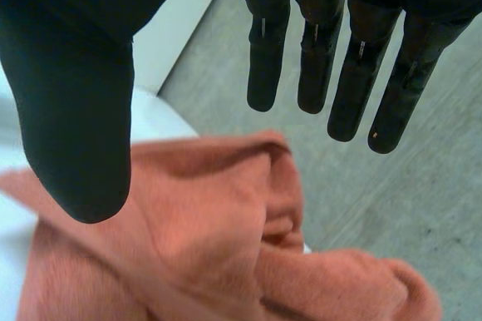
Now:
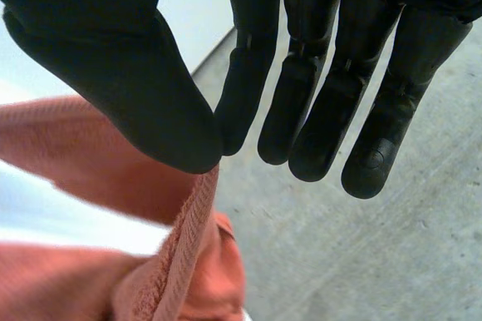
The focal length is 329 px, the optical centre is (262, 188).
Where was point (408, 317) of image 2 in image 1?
[470, 217]
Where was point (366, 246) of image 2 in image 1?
[417, 154]
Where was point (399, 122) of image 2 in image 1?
on the gripper
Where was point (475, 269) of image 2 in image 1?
out of view
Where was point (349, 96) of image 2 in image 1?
moved
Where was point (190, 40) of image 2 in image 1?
out of view
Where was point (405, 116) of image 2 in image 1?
on the gripper
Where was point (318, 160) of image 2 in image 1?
moved
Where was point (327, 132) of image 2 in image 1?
moved
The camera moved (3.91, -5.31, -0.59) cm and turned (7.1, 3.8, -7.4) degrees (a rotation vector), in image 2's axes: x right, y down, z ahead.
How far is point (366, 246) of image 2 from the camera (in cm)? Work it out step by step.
Match in image 1: (417, 154)
Lens distortion: small
Without the rotation = (417, 154) rotated by (-7.1, -3.8, 7.4) degrees = (391, 213)
Parallax in y = 213 - 246 = -33 px
Pixels from centre = 213 - 188 = 25 px
Depth = (focal length * move down - pixels from centre * move ahead) / parallax = (329 * (-5.31) - 25 * (-0.59)) / (-33) = (-1746.99 - (-14.75)) / (-33) = -1732.24 / (-33) = 52.5 cm
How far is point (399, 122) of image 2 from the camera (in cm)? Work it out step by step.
Match in image 1: it moves with the camera, so can't triangulate
Estimated depth: about 11.8 cm
